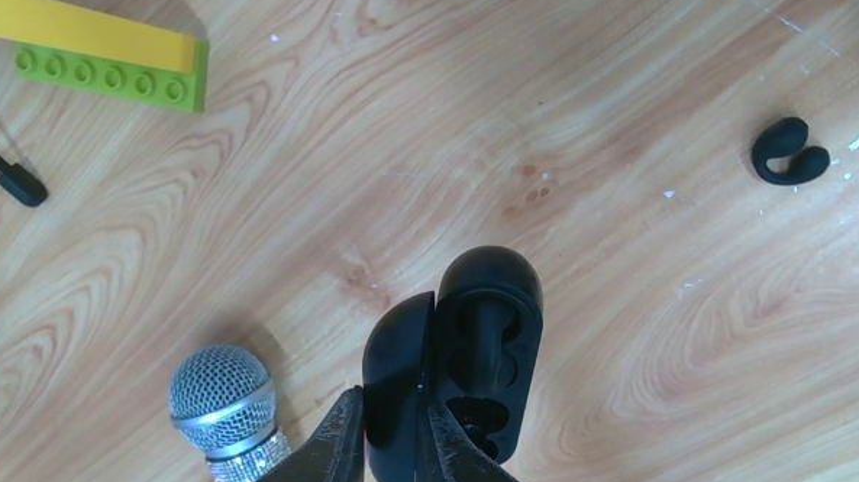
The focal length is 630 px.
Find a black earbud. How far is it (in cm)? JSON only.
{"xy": [780, 144], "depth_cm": 23.7}
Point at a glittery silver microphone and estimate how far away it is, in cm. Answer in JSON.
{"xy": [220, 397], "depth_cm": 28.6}
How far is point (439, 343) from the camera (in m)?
0.143
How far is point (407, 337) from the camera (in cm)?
13.4
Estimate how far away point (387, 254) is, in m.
0.295
